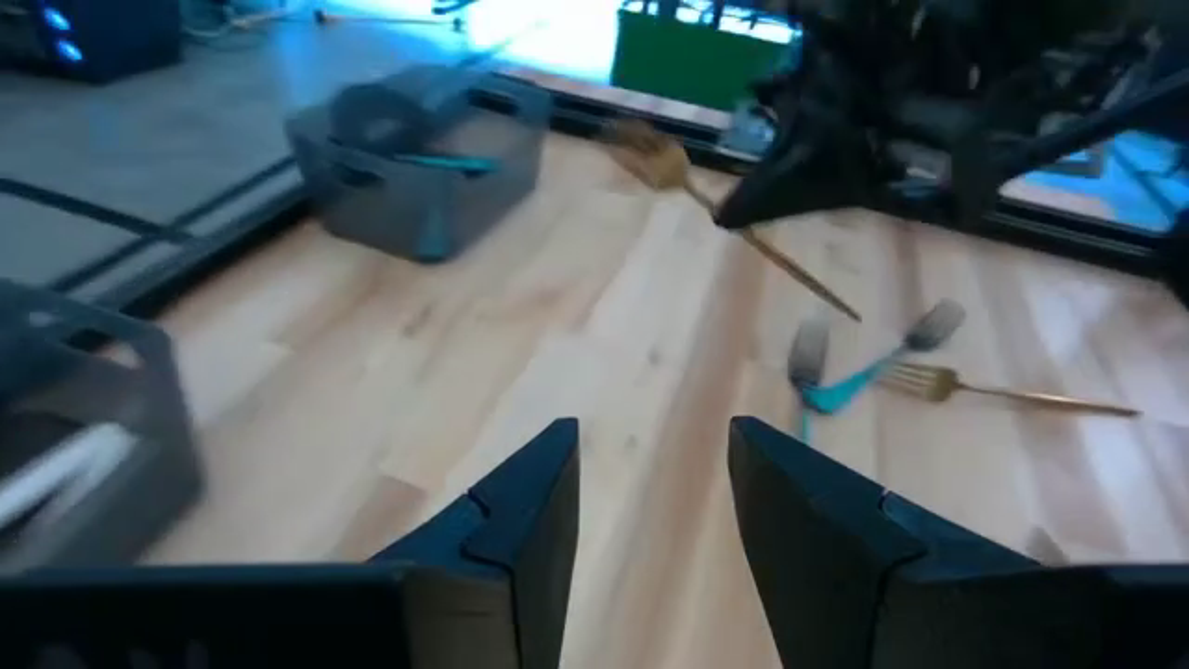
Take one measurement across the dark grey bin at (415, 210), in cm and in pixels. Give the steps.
Actual size ~ 19.5 cm
Edges: (293, 144), (536, 179)
Size in the image = sqrt((536 - 293)**2 + (179 - 144)**2) = 246 px
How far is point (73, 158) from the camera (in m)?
2.073
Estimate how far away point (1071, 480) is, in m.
0.356
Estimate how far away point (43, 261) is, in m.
1.655
